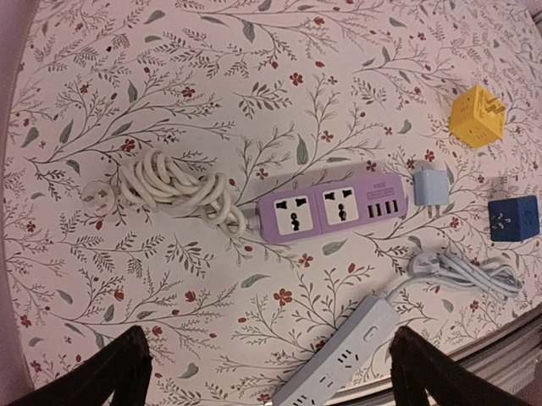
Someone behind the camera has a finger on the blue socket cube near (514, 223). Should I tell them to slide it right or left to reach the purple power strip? Left
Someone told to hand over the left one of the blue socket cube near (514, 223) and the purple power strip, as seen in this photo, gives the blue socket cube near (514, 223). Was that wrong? Yes
